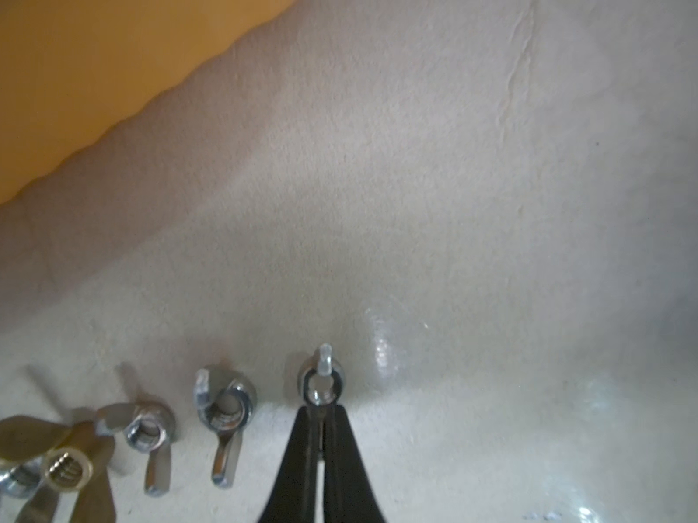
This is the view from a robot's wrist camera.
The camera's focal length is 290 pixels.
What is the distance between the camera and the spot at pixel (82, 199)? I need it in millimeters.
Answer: Close to 84 mm.
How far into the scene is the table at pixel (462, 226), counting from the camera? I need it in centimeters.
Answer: Close to 10.2 cm.
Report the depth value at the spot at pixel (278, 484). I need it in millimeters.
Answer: 63 mm or so.
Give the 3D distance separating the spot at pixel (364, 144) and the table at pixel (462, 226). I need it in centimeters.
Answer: Best guess: 4.2 cm.
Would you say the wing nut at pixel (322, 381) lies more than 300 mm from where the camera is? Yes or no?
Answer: no
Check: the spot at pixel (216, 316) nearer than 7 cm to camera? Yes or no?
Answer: no
